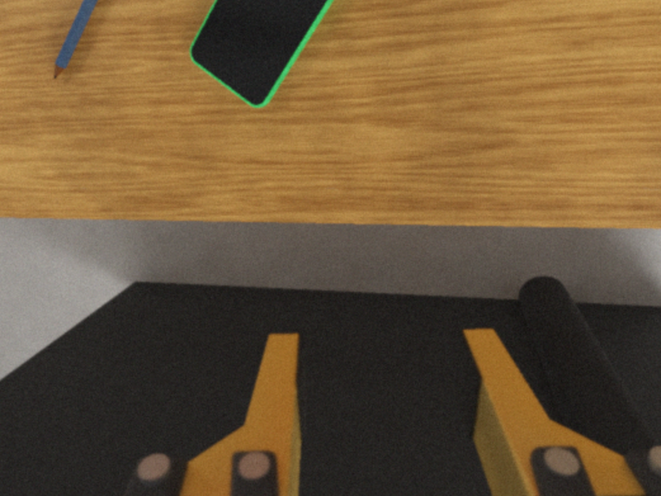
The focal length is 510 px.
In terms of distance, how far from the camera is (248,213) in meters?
0.40

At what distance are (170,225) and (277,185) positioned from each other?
80.5 cm

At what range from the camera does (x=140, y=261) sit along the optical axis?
46.31 inches

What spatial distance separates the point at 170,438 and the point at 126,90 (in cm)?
47.8

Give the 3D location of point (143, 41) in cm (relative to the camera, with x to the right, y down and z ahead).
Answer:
(-14.1, -15.6, 37.1)

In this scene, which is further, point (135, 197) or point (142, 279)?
point (142, 279)

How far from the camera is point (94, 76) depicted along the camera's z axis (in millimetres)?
388

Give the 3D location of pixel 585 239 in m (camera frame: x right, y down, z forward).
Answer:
(0.478, -0.017, 0.973)

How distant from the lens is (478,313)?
0.98 meters

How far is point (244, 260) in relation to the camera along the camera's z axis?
112.3 cm

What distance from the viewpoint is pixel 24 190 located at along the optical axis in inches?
17.12

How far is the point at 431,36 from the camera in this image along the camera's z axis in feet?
1.10

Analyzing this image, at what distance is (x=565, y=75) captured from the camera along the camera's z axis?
1.079ft

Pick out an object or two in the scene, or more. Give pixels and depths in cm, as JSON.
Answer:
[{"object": "phone", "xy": [273, 5], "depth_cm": 33.8}]

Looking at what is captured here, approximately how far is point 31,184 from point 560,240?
89.0 centimetres

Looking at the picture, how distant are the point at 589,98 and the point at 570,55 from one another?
30mm

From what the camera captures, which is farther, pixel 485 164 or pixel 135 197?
pixel 135 197
